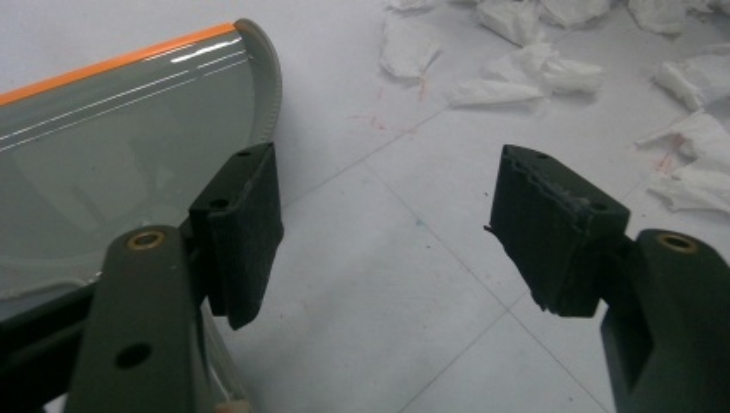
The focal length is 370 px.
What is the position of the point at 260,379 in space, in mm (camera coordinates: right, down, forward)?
(-35, 60, 127)

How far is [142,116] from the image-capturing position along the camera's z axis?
7.41 inches

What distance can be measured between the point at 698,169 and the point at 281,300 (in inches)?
7.81

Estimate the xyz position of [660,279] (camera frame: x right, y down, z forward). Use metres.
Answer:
(0.049, 0.012, 0.061)

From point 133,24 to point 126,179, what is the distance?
0.393 feet

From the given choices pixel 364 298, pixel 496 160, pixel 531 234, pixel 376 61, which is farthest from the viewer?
pixel 376 61

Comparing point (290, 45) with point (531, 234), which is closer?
point (531, 234)

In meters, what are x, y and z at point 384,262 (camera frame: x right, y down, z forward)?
(0.009, 0.023, 0.152)

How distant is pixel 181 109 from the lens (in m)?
0.191

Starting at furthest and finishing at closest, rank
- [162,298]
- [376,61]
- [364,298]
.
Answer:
1. [376,61]
2. [364,298]
3. [162,298]

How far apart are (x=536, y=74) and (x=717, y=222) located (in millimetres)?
112

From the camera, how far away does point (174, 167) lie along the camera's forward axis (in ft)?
0.567

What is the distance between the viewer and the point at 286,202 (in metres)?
0.165

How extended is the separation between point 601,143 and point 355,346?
159 mm

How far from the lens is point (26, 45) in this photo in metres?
0.213

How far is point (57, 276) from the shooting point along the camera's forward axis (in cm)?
14.4

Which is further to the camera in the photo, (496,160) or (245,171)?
(496,160)

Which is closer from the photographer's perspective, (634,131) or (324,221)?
(324,221)

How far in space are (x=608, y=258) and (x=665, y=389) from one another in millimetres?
26

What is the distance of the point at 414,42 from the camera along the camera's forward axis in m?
0.225

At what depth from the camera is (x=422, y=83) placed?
0.683 feet

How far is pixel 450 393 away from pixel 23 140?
221 millimetres

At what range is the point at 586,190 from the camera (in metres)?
0.079
